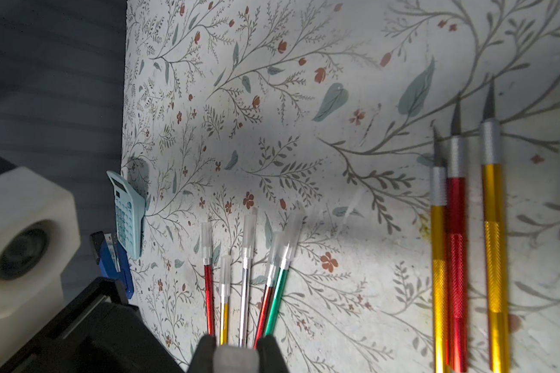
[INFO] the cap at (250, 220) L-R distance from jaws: right 7 millimeters
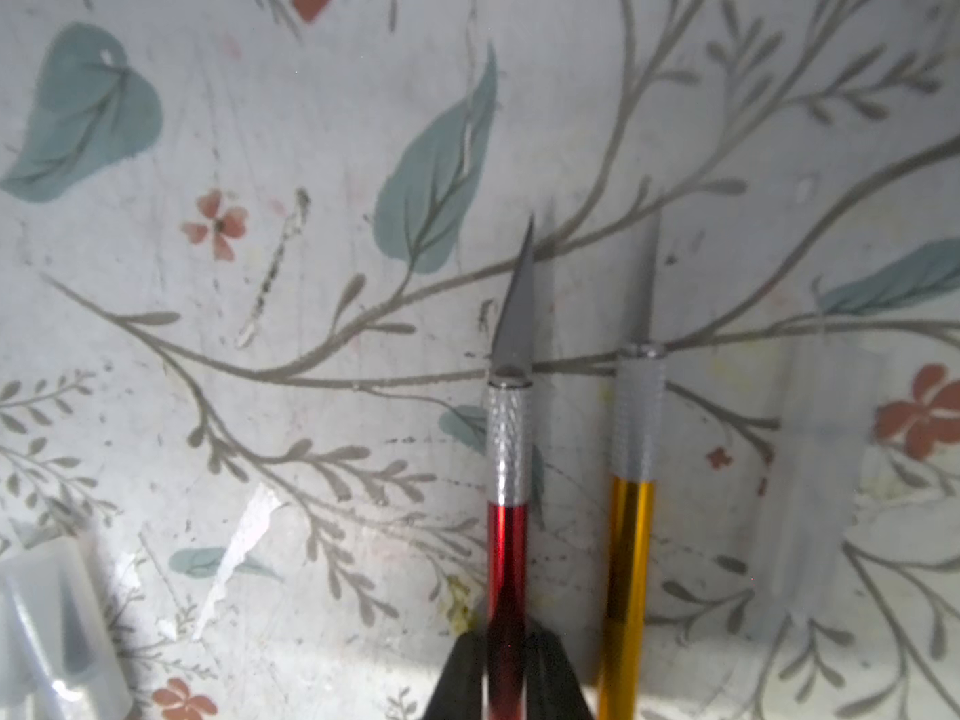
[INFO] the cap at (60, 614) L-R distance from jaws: left 92 millimeters
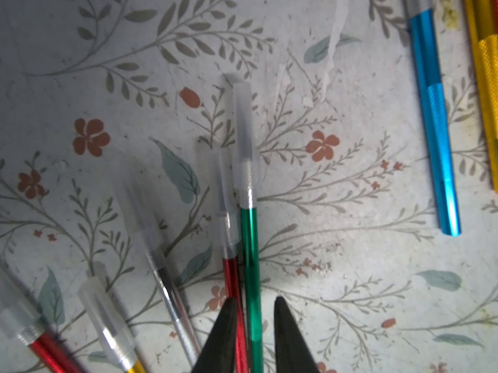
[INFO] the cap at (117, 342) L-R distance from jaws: left 66 millimeters
